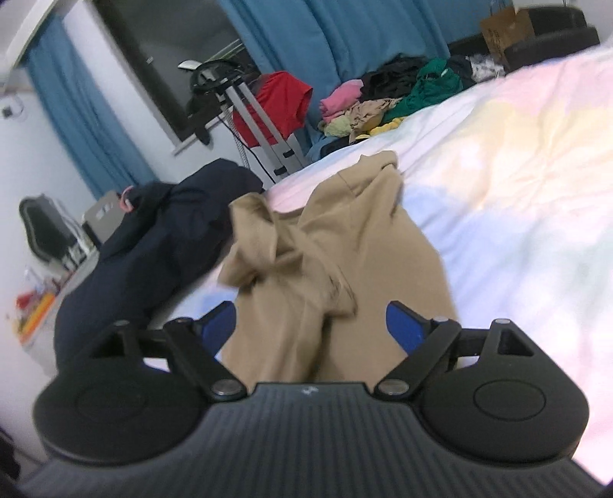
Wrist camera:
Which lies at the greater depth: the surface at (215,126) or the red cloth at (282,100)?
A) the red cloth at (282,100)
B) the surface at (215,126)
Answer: B
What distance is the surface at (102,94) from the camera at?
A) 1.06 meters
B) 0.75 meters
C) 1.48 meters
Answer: C
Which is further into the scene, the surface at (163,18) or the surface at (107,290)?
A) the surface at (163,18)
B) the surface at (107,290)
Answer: A
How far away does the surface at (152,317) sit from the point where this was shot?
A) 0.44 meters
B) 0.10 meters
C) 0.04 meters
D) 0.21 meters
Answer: A
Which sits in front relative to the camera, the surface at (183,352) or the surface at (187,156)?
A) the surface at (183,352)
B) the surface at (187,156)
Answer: A
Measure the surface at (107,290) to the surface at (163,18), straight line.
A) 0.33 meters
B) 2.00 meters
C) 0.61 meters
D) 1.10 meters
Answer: B
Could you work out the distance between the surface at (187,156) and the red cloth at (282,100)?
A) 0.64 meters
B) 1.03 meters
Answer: B
